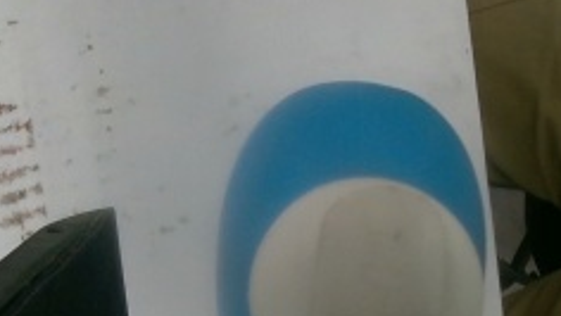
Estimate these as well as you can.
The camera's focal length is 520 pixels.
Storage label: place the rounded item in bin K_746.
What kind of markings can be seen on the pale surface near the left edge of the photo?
Reddish-brown smudged streaks

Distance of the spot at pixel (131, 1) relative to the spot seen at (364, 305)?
roughly 24 centimetres

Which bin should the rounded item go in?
K_746

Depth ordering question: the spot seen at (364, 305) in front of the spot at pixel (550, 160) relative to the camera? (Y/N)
Y

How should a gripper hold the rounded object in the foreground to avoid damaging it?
Gently, by its sides

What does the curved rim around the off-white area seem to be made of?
Smooth plastic or rubber

